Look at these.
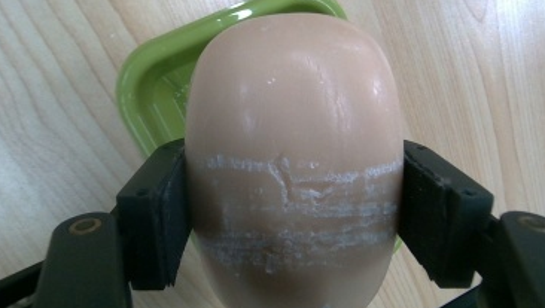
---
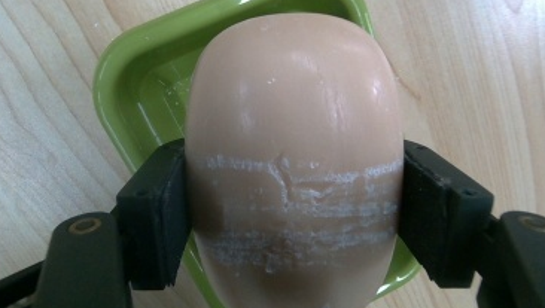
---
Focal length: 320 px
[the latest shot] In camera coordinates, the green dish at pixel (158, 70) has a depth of 12.1 cm.
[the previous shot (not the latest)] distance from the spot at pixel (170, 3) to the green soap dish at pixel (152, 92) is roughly 4.3 cm
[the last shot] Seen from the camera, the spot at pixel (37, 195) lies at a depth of 13.3 cm.
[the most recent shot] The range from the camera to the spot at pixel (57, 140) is 13.0 cm.
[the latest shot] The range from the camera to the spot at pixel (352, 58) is 7.3 cm.
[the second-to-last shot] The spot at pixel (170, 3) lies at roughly 14.3 cm from the camera.
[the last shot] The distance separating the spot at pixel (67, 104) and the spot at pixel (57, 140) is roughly 1.5 cm.
